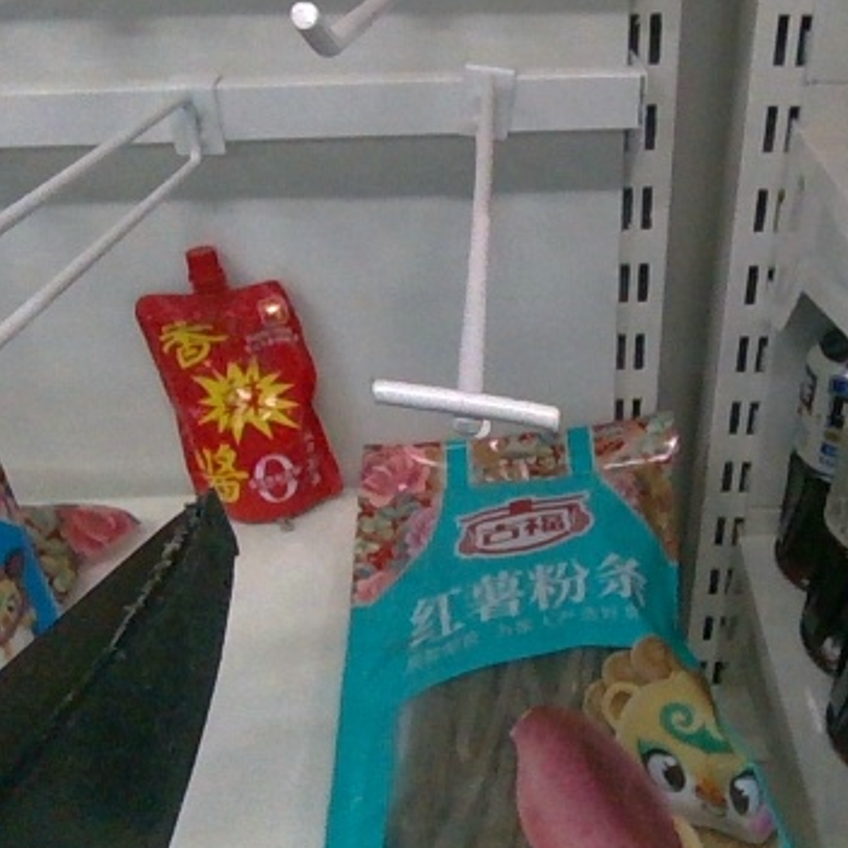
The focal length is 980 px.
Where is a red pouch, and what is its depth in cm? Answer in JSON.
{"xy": [230, 349], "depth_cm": 56.7}
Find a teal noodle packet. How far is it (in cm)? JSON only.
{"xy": [535, 735], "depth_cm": 41.8}
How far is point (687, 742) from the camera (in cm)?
42.5
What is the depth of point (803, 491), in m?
0.602
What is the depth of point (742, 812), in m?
0.407
